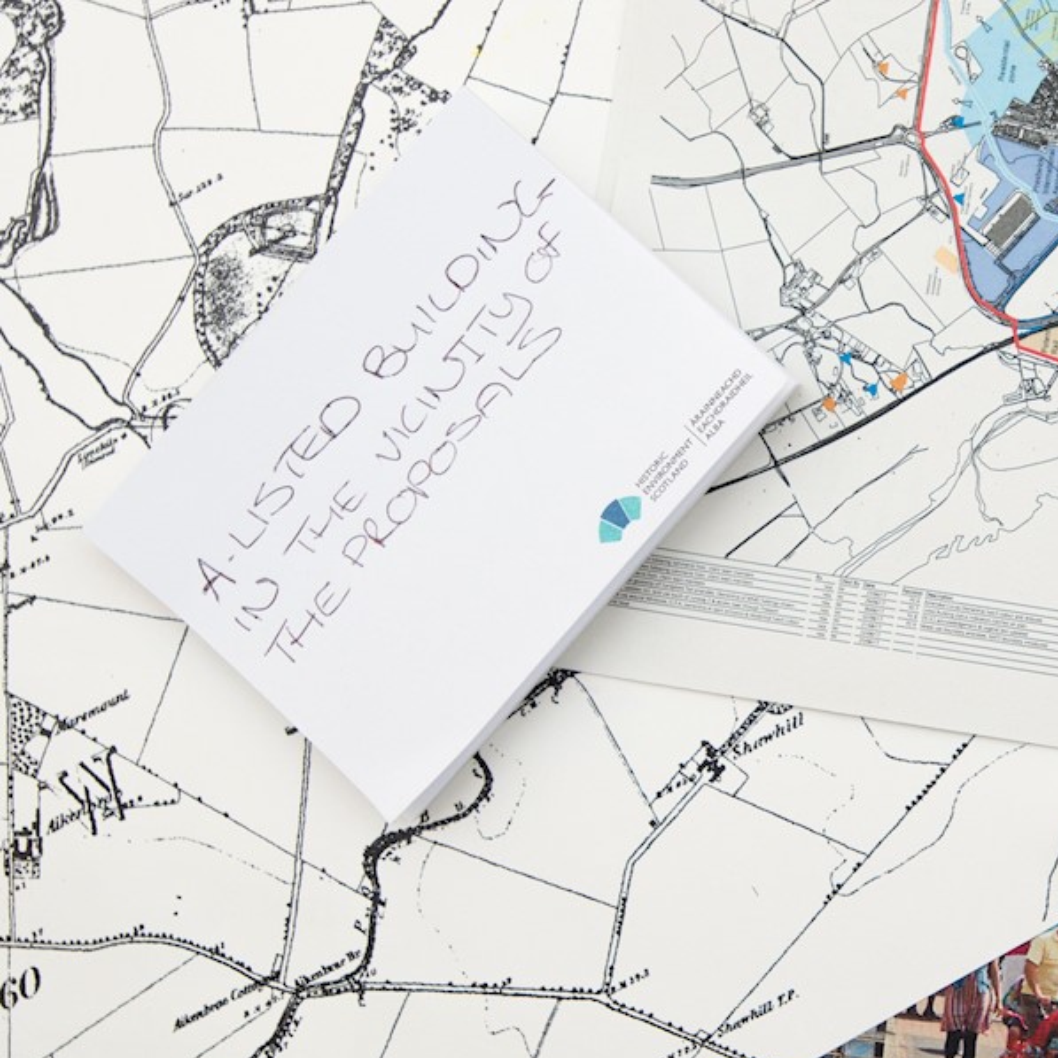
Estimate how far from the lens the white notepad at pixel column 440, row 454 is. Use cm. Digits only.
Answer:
34.9
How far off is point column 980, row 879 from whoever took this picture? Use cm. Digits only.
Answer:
35.0
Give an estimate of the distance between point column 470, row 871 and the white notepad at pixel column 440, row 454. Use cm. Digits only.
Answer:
7.5
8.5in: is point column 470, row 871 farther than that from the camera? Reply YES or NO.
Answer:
YES
